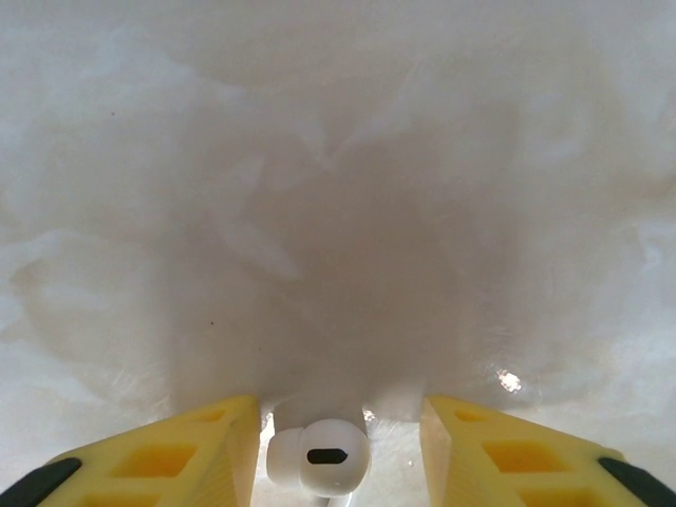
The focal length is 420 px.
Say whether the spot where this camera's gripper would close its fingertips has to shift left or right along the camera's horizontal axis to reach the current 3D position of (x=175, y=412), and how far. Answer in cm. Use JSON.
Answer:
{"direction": "left", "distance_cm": 3.7}

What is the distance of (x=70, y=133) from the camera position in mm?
78

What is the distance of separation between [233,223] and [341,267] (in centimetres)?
2.4

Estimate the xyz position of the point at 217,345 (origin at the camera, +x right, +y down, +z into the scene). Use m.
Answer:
(-0.026, 0.019, 0.090)

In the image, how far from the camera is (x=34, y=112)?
0.252 feet

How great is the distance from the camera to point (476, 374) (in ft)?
0.313

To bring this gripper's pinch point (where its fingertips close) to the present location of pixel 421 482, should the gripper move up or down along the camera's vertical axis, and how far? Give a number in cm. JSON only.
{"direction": "down", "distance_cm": 2.0}

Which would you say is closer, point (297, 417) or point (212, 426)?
point (212, 426)

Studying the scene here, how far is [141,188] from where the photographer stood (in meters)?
0.081

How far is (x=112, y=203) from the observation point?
8.1 cm

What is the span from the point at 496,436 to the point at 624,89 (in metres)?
0.072

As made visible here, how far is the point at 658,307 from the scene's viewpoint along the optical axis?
94mm

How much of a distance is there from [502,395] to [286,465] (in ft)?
0.170

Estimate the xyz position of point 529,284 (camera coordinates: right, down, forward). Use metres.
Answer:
(0.042, 0.006, 0.091)

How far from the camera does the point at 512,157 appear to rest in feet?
0.276

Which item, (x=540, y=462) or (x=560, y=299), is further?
(x=560, y=299)

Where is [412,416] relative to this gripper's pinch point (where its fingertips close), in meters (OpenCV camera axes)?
(0.017, 0.002, 0.004)

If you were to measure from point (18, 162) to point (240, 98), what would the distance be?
4.4 cm

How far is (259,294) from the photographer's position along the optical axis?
0.088 meters

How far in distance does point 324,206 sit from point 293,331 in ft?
0.091

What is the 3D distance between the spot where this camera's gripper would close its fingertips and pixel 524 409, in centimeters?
4.4

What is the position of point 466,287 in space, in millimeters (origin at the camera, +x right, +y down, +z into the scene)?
(28, 6, 90)

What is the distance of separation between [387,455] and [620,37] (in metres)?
0.102

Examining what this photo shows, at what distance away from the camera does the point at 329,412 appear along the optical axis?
96 millimetres
